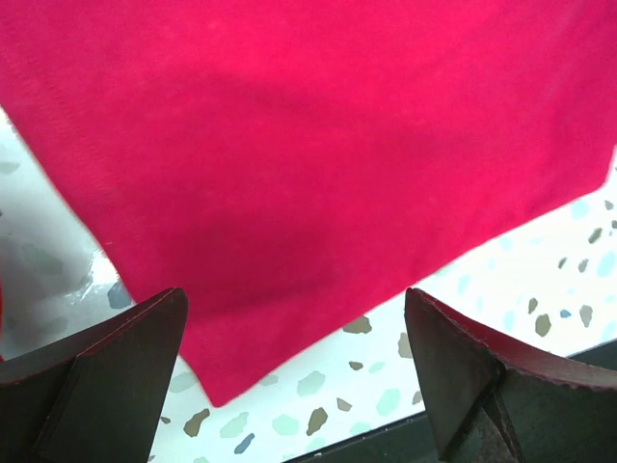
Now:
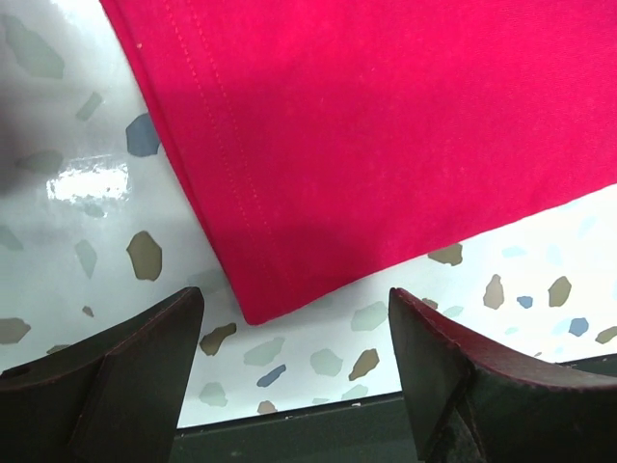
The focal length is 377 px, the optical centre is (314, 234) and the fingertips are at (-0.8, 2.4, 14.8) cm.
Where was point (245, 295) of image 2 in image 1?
[211, 385]
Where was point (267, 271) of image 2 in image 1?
[224, 366]
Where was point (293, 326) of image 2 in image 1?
[252, 402]
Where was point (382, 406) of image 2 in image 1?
[340, 452]
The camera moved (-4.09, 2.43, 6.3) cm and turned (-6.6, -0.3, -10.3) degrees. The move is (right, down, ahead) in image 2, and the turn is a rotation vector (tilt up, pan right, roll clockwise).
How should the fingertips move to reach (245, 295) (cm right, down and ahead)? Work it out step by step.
Same point in image 1: (211, 385)
Lens distortion: small
Corrected for the turn = (211, 385) rotated by (6.6, 0.3, 10.3) degrees = (196, 317)
Shift in x = 196 - 245 = -49 px
Pixels from centre = 196 - 314 = -118 px
Depth = (focal length × move right - pixels from centre × move ahead) / shift = (377 × (-4.09) - (-118) × 6.3) / (-49) = (-1541.93 - (-743.4)) / (-49) = -798.53 / (-49) = 16.3 cm
Right of the camera = (x - centre x) × depth / focal length = (245 - 314) × 16.3 / 377 = -3.0 cm
Down from the camera = (y - centre y) × depth / focal length = (295 - 234) × 16.3 / 377 = 2.6 cm
From the fingertips = (right, down, depth) - fingertips = (-3.0, 2.6, 16.3) - (-0.8, 2.4, 14.8) = (-2.2, 0.2, 1.5) cm
Is that point where the fingertips would close? maybe
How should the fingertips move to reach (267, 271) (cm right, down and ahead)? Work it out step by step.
Same point in image 1: (224, 366)
Lens distortion: small
Corrected for the turn = (224, 366) rotated by (6.6, 0.3, 10.3) degrees = (211, 302)
Shift in x = 211 - 267 = -56 px
Pixels from centre = 211 - 314 = -103 px
Depth = (focal length × move right - pixels from centre × move ahead) / shift = (377 × (-4.09) - (-103) × 6.3) / (-56) = (-1541.93 - (-648.9)) / (-56) = -893.03 / (-56) = 15.9 cm
Right of the camera = (x - centre x) × depth / focal length = (267 - 314) × 15.9 / 377 = -2.0 cm
Down from the camera = (y - centre y) × depth / focal length = (271 - 234) × 15.9 / 377 = 1.6 cm
From the fingertips = (right, down, depth) - fingertips = (-2.0, 1.6, 15.9) - (-0.8, 2.4, 14.8) = (-1.2, -0.8, 1.1) cm
Is that point where the fingertips would close? maybe
